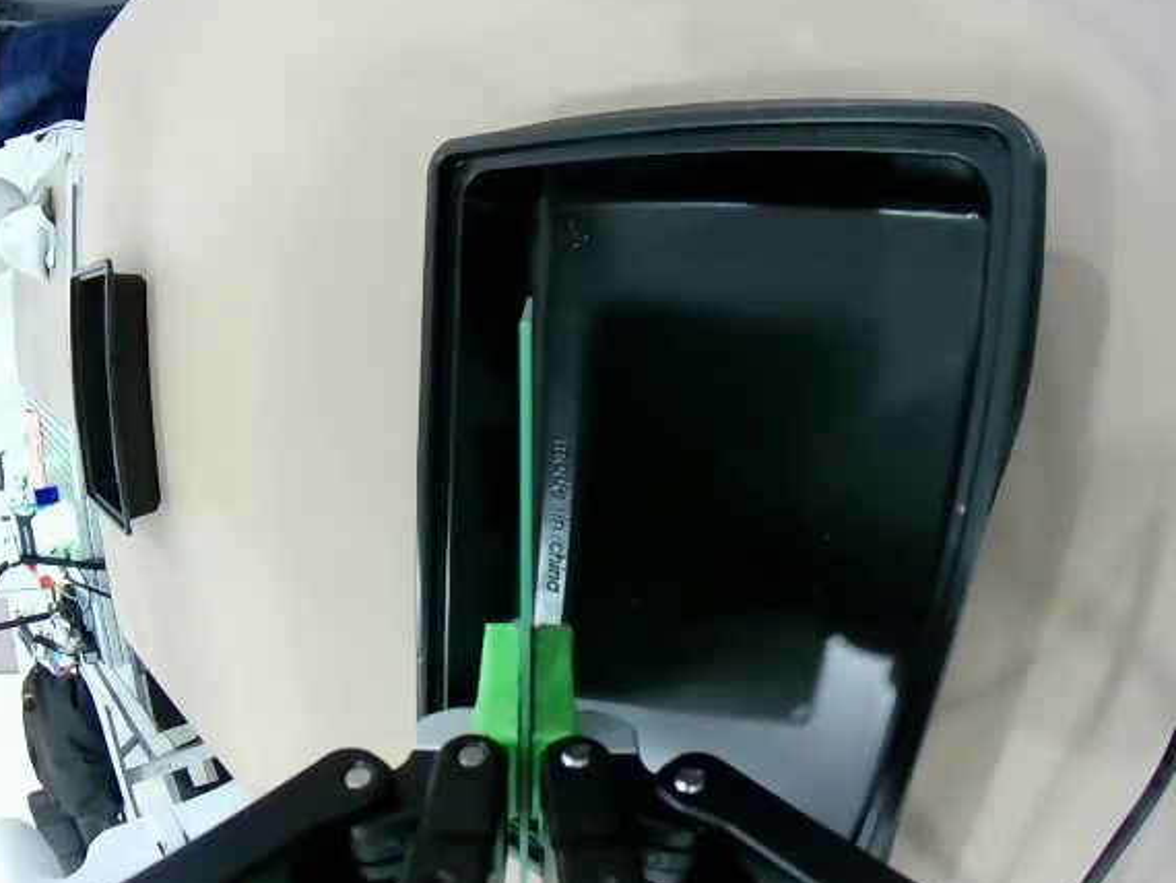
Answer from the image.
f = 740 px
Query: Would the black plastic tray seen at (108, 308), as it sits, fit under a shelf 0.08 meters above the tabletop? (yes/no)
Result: yes
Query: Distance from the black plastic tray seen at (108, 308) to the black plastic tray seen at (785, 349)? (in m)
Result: 0.429 meters
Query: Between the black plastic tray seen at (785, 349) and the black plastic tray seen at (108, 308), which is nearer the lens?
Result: the black plastic tray seen at (785, 349)
